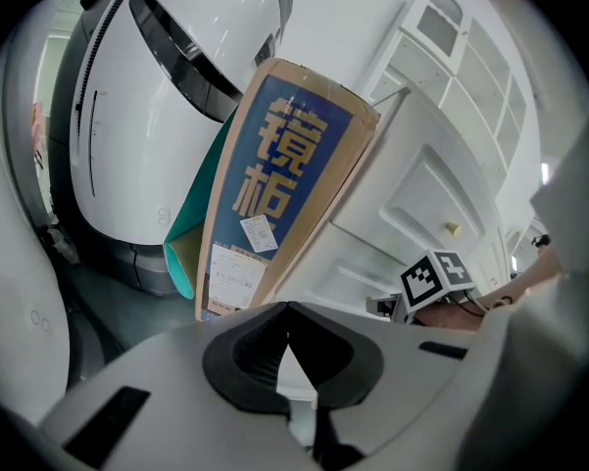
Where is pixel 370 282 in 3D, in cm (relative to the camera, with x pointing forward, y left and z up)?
(28.6, -16.0, -9.8)

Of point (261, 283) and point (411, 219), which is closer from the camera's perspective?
point (411, 219)

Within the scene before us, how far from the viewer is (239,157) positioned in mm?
159

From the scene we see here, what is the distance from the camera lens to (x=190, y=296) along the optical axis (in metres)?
0.321

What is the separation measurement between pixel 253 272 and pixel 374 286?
0.254 meters

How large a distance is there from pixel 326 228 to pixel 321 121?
5.80 inches

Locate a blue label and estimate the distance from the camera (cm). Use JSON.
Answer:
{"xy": [282, 168], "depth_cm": 16.7}

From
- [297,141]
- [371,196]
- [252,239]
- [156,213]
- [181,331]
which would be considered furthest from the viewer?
[156,213]

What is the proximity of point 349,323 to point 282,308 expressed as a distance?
0.045 metres

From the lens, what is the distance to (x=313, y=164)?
163 mm

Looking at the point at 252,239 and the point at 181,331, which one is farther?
the point at 252,239

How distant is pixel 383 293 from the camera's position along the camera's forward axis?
0.303 metres

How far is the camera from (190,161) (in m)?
0.254

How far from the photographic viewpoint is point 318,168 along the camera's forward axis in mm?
166

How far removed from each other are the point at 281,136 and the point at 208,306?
433mm

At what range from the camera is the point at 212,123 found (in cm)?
24.7

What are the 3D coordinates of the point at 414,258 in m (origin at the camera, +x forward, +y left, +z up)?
(0.236, -0.223, -0.043)

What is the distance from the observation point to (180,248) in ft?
0.916
